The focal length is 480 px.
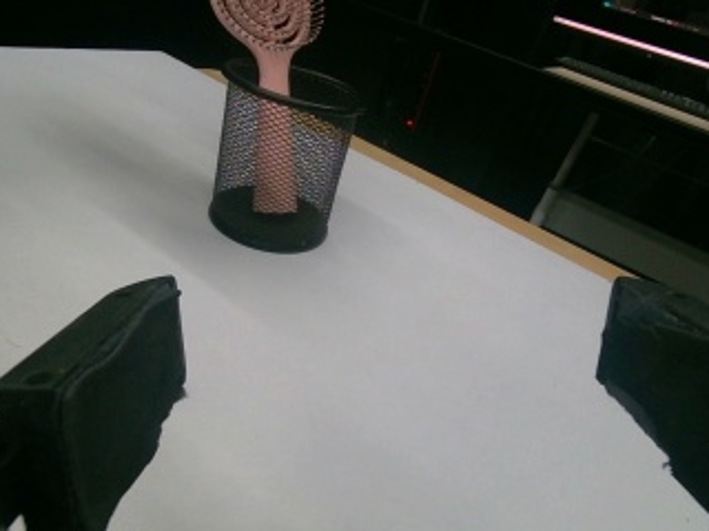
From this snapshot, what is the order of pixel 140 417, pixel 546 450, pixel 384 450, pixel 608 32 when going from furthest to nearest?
1. pixel 608 32
2. pixel 546 450
3. pixel 384 450
4. pixel 140 417

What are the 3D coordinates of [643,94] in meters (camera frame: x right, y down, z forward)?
(0.784, -0.466, 1.303)

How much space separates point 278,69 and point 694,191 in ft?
5.65

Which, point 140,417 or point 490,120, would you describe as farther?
point 490,120

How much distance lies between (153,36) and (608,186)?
1519 mm

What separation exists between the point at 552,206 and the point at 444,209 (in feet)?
4.53

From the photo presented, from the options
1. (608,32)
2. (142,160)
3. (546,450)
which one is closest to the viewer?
(546,450)

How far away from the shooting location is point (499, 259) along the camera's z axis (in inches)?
15.51

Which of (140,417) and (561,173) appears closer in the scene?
(140,417)

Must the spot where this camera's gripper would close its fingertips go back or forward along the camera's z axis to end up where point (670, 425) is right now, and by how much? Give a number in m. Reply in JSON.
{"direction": "back", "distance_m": 0.036}

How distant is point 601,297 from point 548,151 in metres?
1.39

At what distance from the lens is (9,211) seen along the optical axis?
272 millimetres

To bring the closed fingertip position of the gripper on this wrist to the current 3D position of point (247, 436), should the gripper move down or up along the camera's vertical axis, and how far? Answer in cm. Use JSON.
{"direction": "down", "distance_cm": 6.3}

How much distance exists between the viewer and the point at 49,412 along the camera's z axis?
54mm

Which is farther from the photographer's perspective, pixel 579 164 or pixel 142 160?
pixel 579 164

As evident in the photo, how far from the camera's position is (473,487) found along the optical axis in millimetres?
202

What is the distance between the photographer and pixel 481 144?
1.73 meters

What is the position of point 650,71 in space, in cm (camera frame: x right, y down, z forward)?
(86.6, -56.8, 140.6)

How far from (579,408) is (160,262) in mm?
246

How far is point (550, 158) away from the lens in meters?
1.64

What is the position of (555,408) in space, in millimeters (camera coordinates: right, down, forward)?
(107, 77, 258)

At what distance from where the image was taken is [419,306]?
0.998 feet

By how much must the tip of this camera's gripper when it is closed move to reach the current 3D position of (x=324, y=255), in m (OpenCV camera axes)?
(-0.028, -0.013, 0.211)

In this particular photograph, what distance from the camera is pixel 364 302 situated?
0.29m

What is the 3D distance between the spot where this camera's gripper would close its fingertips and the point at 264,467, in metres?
0.11

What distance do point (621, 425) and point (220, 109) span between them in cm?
45.5

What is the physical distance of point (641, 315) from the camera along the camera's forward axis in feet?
0.27
